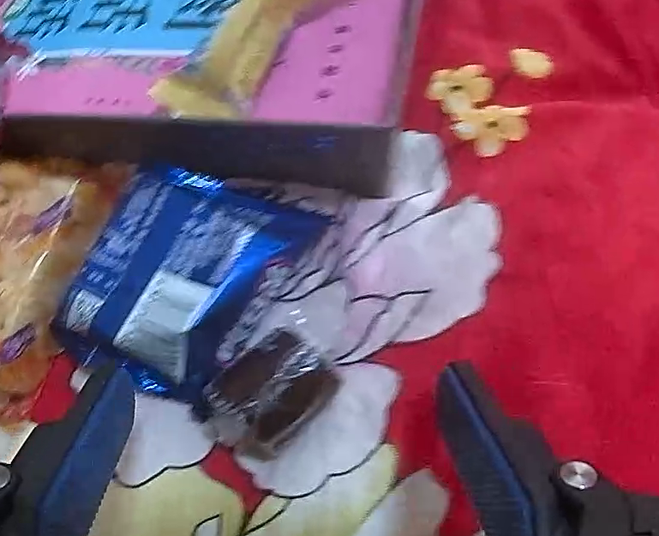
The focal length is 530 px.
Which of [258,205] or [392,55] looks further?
[392,55]

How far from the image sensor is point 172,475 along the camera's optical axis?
0.450 feet

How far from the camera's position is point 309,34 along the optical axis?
0.205 meters

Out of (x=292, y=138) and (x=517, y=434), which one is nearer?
(x=517, y=434)

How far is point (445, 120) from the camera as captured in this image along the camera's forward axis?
184 millimetres

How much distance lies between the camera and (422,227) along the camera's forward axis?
164 millimetres

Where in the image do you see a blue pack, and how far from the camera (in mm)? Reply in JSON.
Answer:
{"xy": [182, 267], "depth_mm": 149}

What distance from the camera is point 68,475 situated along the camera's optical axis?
0.075 metres

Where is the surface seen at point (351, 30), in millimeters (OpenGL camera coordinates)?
(10, 98, -203)

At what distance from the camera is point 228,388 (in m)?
0.130

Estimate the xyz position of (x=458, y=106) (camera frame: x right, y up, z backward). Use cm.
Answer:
(4.9, 5.9, -18.6)

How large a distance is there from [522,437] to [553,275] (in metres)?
0.069

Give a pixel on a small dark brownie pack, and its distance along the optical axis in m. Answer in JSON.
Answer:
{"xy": [277, 395], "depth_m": 0.130}

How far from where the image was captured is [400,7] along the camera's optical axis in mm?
206

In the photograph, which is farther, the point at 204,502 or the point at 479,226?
the point at 479,226

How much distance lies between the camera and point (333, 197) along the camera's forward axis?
174 millimetres

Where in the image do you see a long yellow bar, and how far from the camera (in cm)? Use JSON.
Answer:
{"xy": [268, 18], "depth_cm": 18.2}

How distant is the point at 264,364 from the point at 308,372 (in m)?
0.011

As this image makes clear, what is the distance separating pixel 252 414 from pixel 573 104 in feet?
0.536

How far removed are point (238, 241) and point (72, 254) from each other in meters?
0.058
